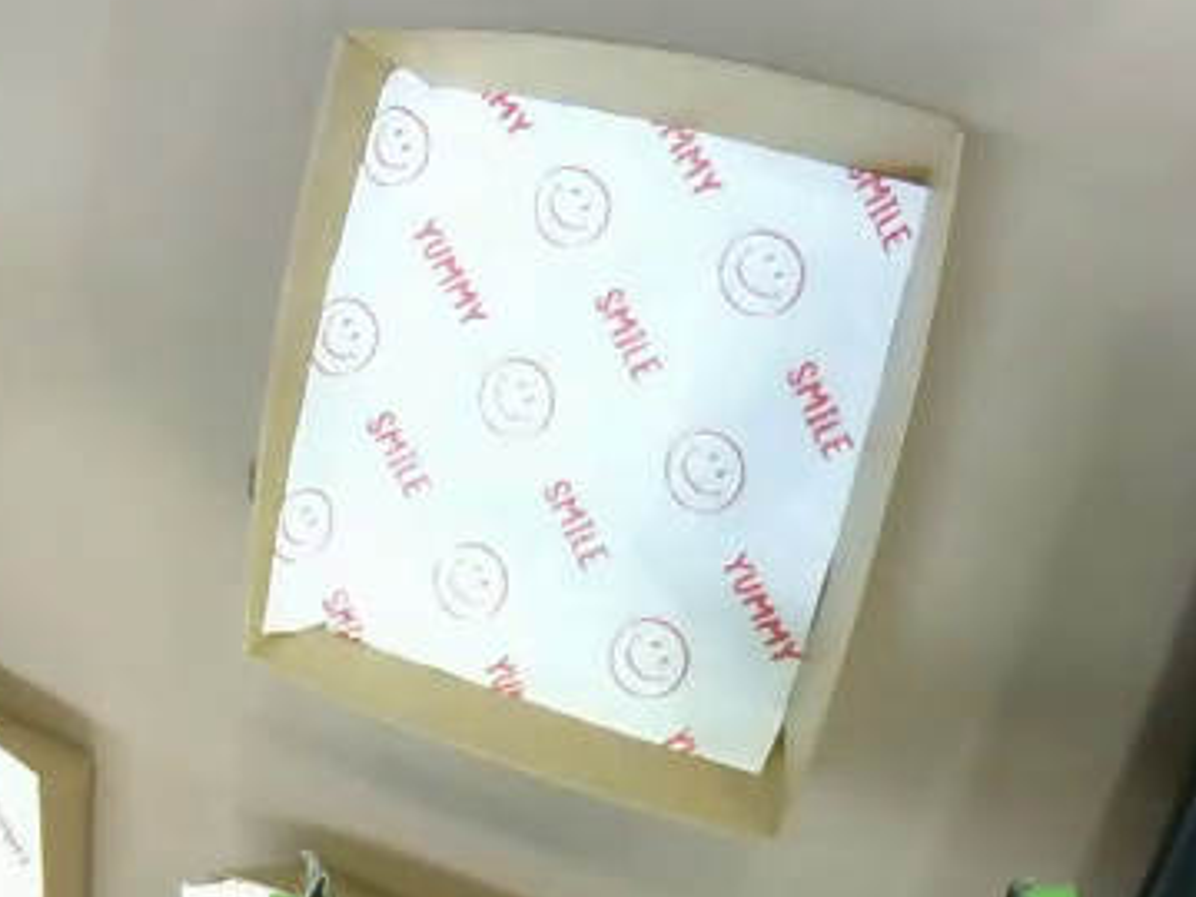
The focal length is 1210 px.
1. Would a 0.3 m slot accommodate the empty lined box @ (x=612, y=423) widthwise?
Yes
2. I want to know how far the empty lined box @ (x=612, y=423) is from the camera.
Around 0.254 m.
